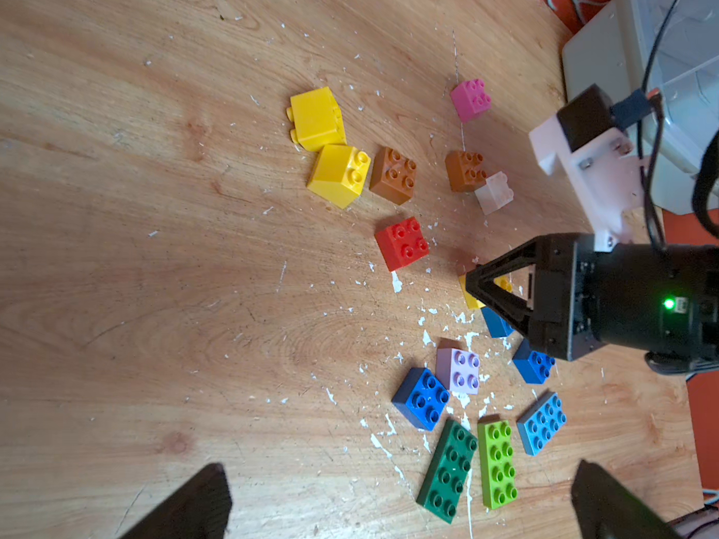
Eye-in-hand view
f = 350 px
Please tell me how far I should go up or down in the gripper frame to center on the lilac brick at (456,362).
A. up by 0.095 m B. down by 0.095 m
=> B
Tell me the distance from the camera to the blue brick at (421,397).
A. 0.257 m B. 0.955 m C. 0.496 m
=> A
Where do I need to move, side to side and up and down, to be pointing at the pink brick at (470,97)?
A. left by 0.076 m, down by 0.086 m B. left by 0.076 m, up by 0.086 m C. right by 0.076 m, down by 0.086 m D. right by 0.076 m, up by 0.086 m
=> D
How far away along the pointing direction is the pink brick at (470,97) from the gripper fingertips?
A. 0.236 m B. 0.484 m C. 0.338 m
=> C
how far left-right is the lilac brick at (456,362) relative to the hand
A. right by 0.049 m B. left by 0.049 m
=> A
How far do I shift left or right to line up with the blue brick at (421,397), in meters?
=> Right by 0.018 m
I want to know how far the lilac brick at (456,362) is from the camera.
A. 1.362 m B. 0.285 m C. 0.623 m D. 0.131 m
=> B
